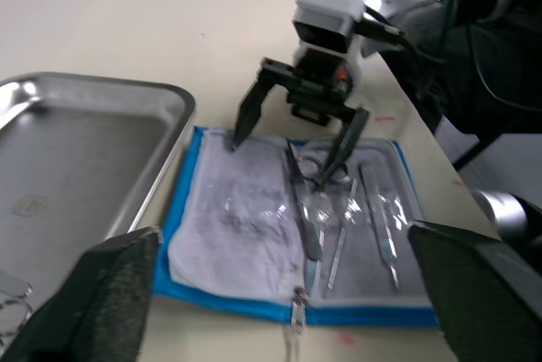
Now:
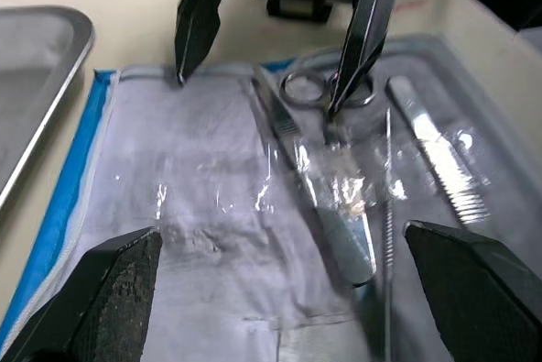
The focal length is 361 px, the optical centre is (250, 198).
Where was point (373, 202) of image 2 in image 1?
[335, 223]
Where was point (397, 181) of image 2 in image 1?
[352, 215]
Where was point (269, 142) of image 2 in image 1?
[288, 185]
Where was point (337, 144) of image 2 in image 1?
[326, 192]
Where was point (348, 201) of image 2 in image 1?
[323, 220]
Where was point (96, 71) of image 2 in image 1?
[195, 126]
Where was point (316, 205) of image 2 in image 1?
[307, 220]
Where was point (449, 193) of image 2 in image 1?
[375, 226]
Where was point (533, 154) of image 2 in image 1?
[422, 212]
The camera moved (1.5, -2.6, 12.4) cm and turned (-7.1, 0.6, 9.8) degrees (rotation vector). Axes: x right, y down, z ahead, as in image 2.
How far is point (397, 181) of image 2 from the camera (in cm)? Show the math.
Same point in image 1: (352, 215)
Lens distortion: small
Without the rotation = (352, 215) rotated by (7.1, -0.6, -9.8) degrees = (346, 153)
Disparity in x = 346 - 397 = -51 px
Pixels from centre = 346 - 250 = 96 px
Depth = (focal length · move right - pixels from centre · move ahead) / disparity = (361 · 1.5 - 96 · 12.4) / (-51) = (541.5 - 1190.4) / (-51) = -648.9 / (-51) = 12.7 cm
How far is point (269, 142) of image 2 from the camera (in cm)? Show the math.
Same point in image 1: (288, 185)
Lens distortion: small
Without the rotation = (288, 185) rotated by (7.1, -0.6, -9.8) degrees = (278, 134)
Disparity in x = 278 - 269 = 9 px, too small to triangulate
Depth by eye ≈ 15.0 cm
